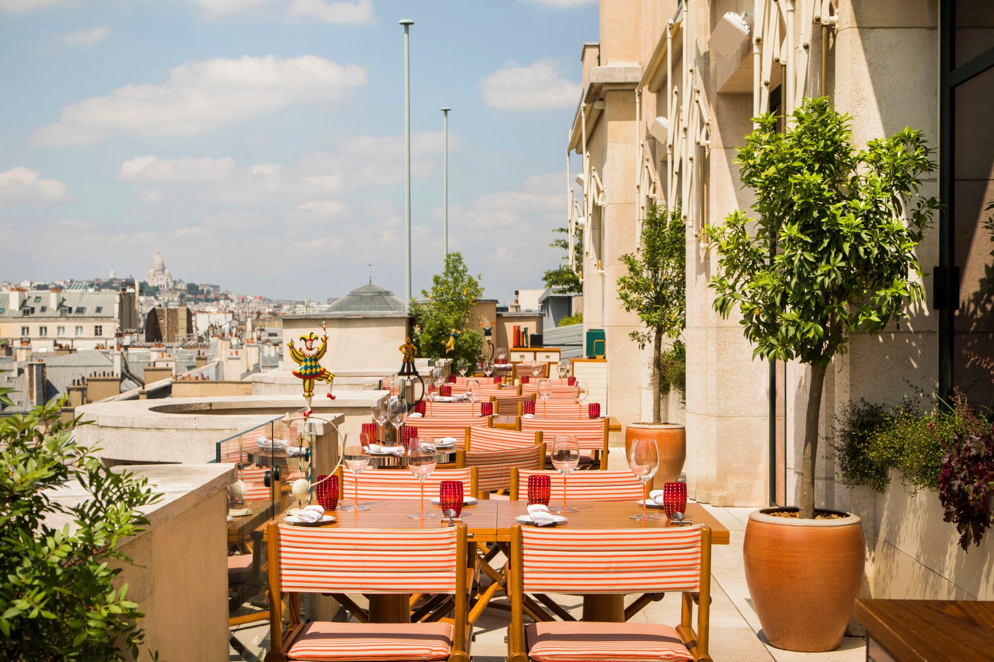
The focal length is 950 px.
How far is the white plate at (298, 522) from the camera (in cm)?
392.0
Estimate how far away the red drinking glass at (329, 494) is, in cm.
420.3
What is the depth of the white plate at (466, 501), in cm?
450.8
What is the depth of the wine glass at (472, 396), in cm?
1026.6
